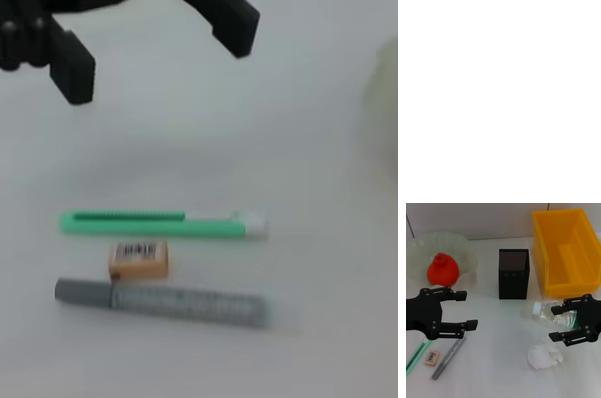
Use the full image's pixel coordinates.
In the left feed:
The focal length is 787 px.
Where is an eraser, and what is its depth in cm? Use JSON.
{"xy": [139, 255], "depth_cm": 43.6}
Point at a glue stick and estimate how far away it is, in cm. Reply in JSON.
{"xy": [162, 303], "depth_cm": 40.3}
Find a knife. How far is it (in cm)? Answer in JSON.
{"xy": [162, 220], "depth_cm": 47.2}
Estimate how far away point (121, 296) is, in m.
0.411
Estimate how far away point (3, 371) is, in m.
0.389
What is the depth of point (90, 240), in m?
0.472
